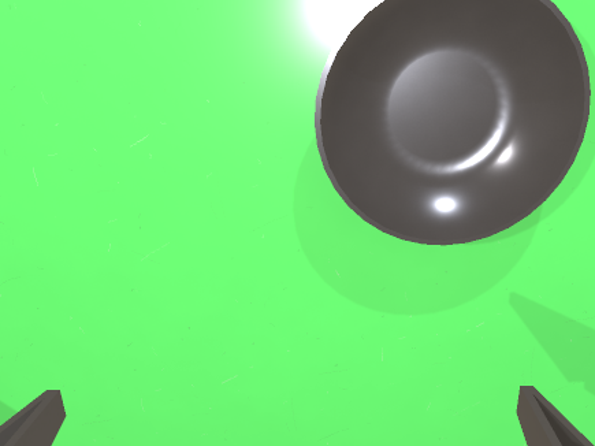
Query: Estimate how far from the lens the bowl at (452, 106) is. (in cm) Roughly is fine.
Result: 34 centimeters
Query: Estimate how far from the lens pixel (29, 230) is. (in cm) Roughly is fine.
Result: 38 centimeters
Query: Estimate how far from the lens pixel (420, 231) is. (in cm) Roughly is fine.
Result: 35 centimeters
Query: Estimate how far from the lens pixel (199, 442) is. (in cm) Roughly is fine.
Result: 44 centimeters
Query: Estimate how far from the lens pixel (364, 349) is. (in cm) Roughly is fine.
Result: 41 centimeters
